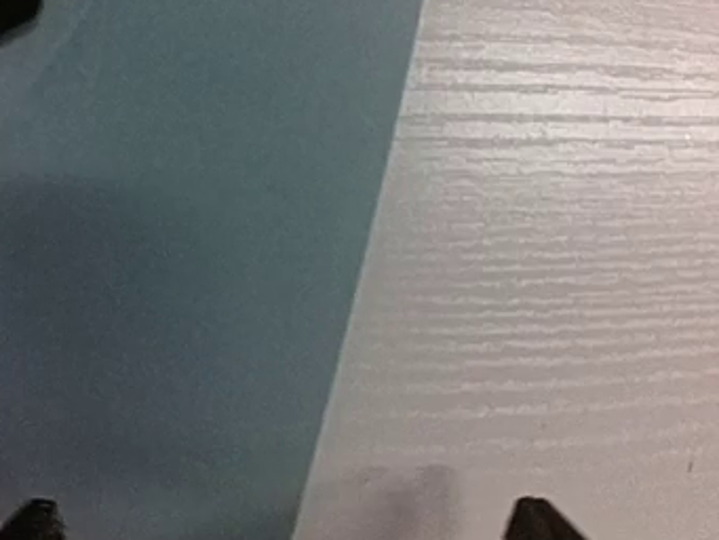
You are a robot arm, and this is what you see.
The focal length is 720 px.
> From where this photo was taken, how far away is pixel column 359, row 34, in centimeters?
roughly 11.3 cm
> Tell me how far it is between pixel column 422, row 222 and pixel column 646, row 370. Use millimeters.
roughly 50 mm
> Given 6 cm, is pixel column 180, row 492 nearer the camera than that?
no
